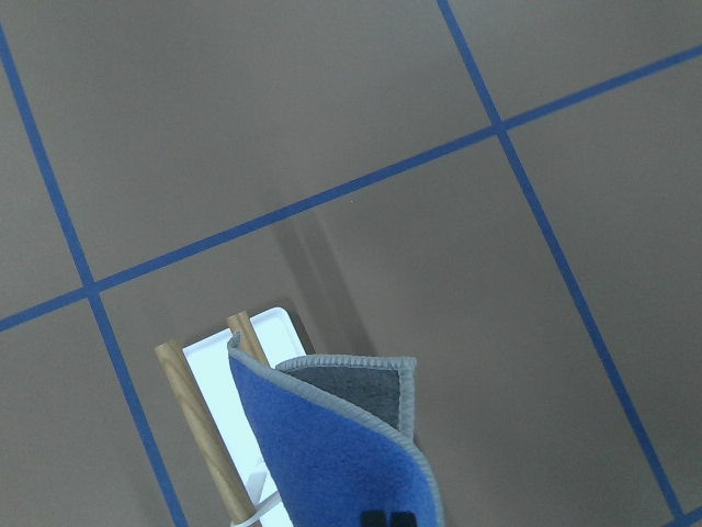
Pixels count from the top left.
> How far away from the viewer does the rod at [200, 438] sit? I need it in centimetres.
Approximately 31.6 centimeters
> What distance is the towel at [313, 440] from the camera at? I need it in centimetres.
Approximately 16.5 centimeters
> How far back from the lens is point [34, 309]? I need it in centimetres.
Approximately 44.7 centimeters
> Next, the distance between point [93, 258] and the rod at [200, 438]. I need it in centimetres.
Approximately 22.4 centimeters
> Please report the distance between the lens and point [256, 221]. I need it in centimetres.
Approximately 46.5 centimeters
